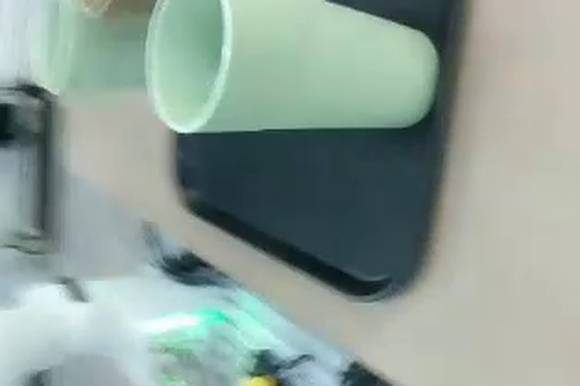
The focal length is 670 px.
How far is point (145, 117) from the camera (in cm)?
74.7
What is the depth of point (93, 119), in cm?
89.7
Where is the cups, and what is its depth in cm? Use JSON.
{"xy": [294, 52], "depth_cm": 32.0}
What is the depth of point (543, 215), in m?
0.346
